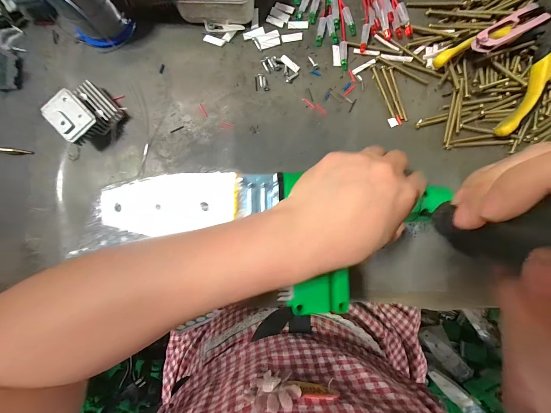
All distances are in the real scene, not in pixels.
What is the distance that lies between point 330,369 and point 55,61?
402 millimetres

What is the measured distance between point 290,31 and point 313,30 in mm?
24

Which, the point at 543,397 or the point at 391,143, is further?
the point at 391,143

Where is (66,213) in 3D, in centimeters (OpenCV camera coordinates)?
(-20.3, 0.6, 23.4)

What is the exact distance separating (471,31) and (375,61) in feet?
0.30

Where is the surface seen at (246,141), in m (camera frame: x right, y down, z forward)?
(-0.030, -0.066, 0.246)

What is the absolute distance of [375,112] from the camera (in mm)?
246

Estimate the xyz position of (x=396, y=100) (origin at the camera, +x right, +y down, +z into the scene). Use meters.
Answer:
(0.123, -0.108, 0.246)

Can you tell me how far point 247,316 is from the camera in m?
0.29

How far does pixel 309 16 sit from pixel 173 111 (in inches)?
6.69

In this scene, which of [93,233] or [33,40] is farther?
[33,40]

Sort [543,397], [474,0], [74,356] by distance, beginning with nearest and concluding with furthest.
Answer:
[74,356]
[543,397]
[474,0]

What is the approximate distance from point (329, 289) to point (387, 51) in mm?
241

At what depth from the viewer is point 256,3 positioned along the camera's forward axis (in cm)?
25.0

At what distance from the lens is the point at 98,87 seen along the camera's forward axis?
0.24 meters

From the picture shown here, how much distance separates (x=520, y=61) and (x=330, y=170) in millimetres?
254

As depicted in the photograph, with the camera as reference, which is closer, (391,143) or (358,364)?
(358,364)

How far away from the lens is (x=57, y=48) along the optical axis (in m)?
0.25

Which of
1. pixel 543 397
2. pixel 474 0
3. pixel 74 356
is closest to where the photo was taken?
pixel 74 356

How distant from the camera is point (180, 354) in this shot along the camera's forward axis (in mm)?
340

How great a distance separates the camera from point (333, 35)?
0.25 m

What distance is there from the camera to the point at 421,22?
0.25 m

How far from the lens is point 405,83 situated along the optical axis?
24.6cm
